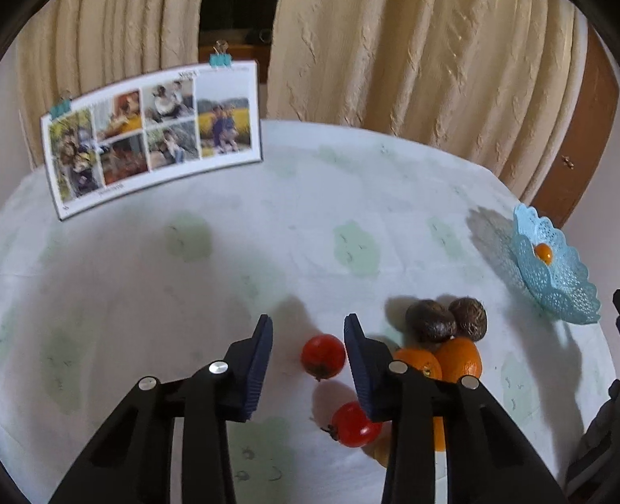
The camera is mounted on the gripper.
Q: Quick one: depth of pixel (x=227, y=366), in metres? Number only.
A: 0.074
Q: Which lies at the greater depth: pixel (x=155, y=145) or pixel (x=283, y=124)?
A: pixel (x=283, y=124)
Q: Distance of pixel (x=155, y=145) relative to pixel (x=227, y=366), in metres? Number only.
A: 0.270
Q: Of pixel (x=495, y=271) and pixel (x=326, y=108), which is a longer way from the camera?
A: pixel (x=326, y=108)
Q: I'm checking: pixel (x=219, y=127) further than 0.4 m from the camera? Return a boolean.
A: False
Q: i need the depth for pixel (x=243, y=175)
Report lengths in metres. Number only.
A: 0.278
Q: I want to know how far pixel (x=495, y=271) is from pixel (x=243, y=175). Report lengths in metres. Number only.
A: 0.325
